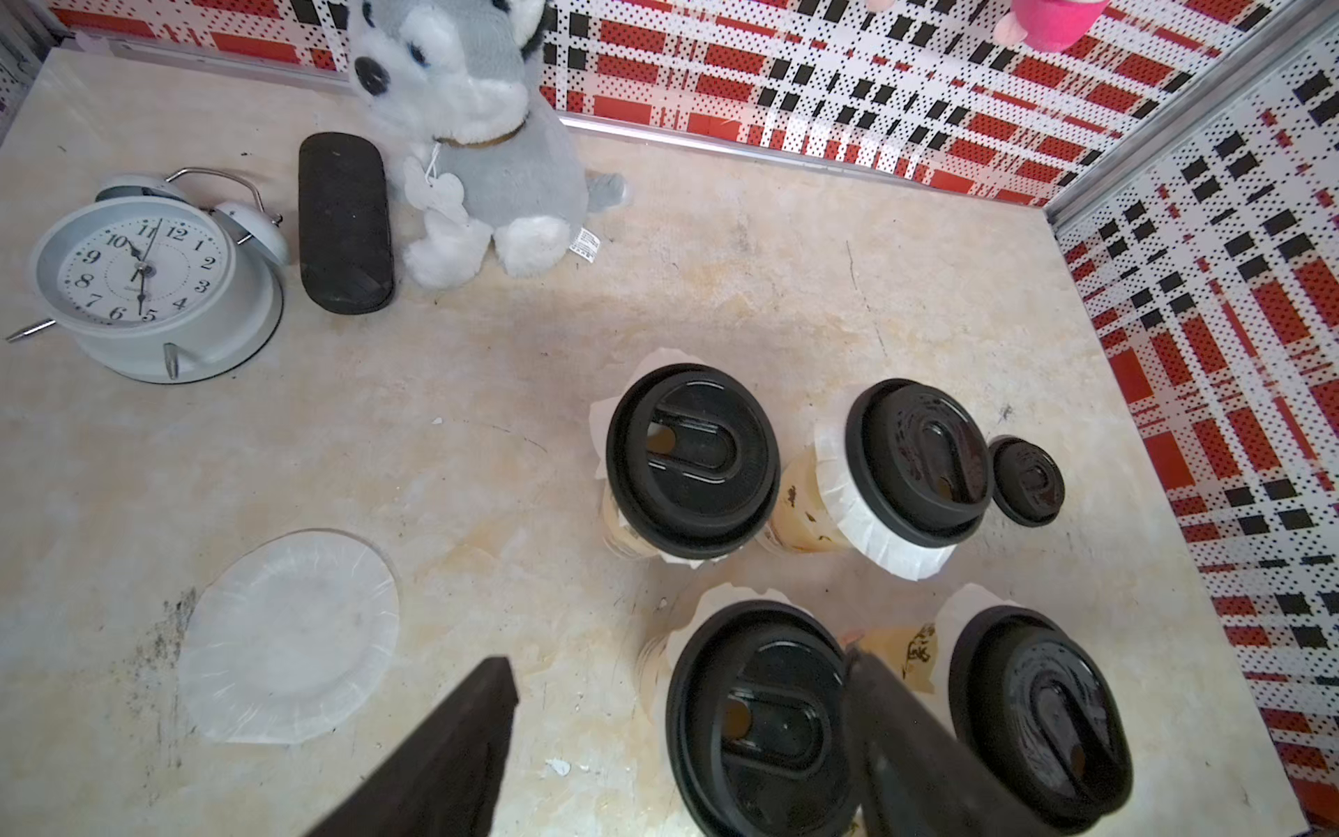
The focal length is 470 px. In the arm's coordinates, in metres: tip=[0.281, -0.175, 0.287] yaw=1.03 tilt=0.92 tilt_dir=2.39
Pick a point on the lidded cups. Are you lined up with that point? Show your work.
Lidded cups: pixel (691, 453)
Spot straight below the gripper: (575, 650)
Error right in the image ≈ 0.033 m
Error up in the image ≈ 0.081 m
Image right, in the arm's axes = (cos(yaw), sin(yaw)) = (cos(1.03), sin(1.03)) = (0.515, 0.857)
Image up, in the arm's axes = (-sin(yaw), cos(yaw)) = (-0.857, 0.515)
Move = error right * image right + error up * image up = 0.033 * (0.515, 0.857) + 0.081 * (-0.857, 0.515) = (-0.052, 0.070) m
New position = tip + move = (0.281, -0.175) + (-0.052, 0.070) = (0.229, -0.105) m
Length of the move = sqrt((-0.052)^2 + 0.070^2) = 0.087 m
Lined up (within 0.02 m)? 0.087 >= 0.02, so no
